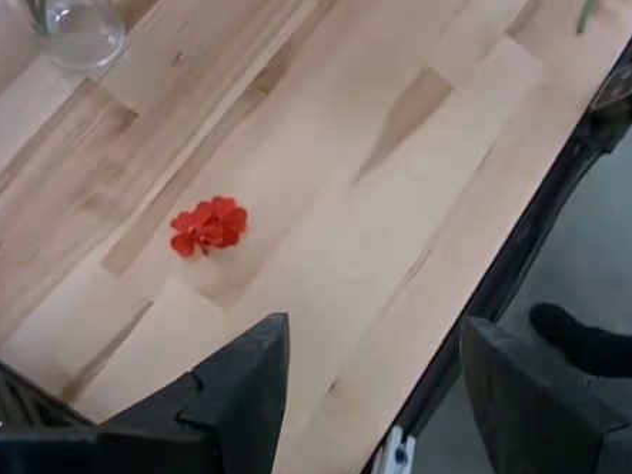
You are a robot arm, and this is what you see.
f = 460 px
Which way should a virtual pan shift the view, left or right, so that the vase drifts toward the edge?
right
Hauling the vase over to the stray red bloom, which side of the vase is the leading side, right or left?
right
In standard image coordinates, where y grows downward, which of the vase or the stray red bloom has the smaller y value?
the vase
If the stray red bloom gets towed away from the middle of the image, which side goes last, left or right?
right
